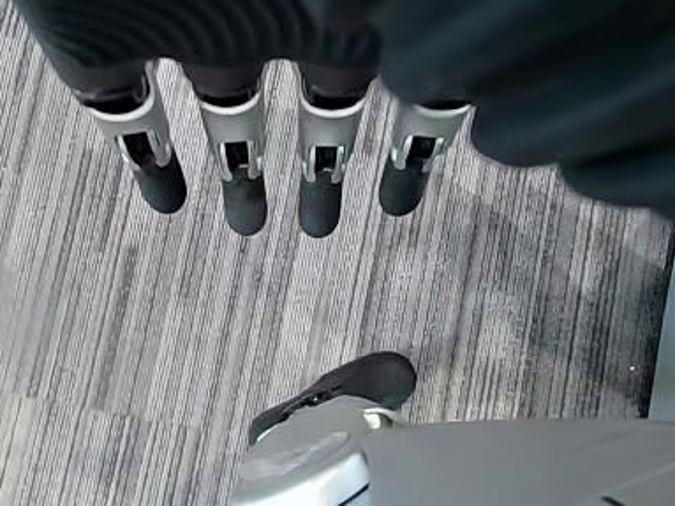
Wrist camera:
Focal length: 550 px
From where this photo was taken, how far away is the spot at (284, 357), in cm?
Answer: 54.0 centimetres
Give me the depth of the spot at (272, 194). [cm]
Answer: 56.7 centimetres
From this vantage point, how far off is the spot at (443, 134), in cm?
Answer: 14.7 centimetres
